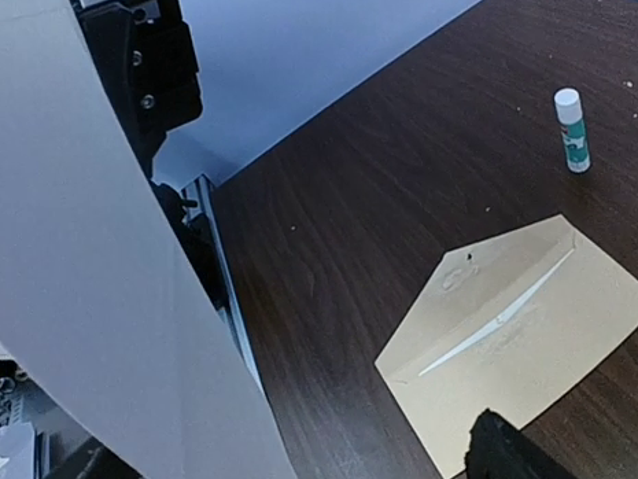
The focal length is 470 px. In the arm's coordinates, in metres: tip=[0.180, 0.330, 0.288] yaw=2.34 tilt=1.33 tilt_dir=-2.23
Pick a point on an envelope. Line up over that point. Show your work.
Envelope: pixel (524, 309)
Where the gripper would land: below the image
Offset right in the image ≈ 0.063 m
Offset up in the image ≈ 0.174 m
Image right, in the arm's axes = (cos(yaw), sin(yaw)) = (cos(2.34), sin(2.34)) = (-0.696, 0.718)
Image up, in the arm's axes = (-sin(yaw), cos(yaw)) = (-0.718, -0.696)
Move = offset right × image right + offset up × image up = 0.063 × (-0.696, 0.718) + 0.174 × (-0.718, -0.696) = (-0.169, -0.076) m
New position = tip + move = (0.180, 0.330) + (-0.169, -0.076) = (0.011, 0.254) m
Length of the move = √((-0.169)² + (-0.076)²) = 0.185 m
Already lined up (within 0.02 m)? 0.185 ≥ 0.02, so no
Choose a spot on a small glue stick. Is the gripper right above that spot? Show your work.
Small glue stick: pixel (570, 111)
Where the gripper would land: below the image
Offset right in the image ≈ 0.171 m
Offset up in the image ≈ 0.289 m
Image right, in the arm's axes = (cos(yaw), sin(yaw)) = (cos(2.34), sin(2.34)) = (-0.696, 0.718)
Image up, in the arm's axes = (-sin(yaw), cos(yaw)) = (-0.718, -0.696)
Move = offset right × image right + offset up × image up = 0.171 × (-0.696, 0.718) + 0.289 × (-0.718, -0.696) = (-0.327, -0.078) m
New position = tip + move = (0.180, 0.330) + (-0.327, -0.078) = (-0.147, 0.252) m
Length of the move = √((-0.327)² + (-0.078)²) = 0.336 m
Lined up (within 0.02 m)? 0.336 ≥ 0.02, so no
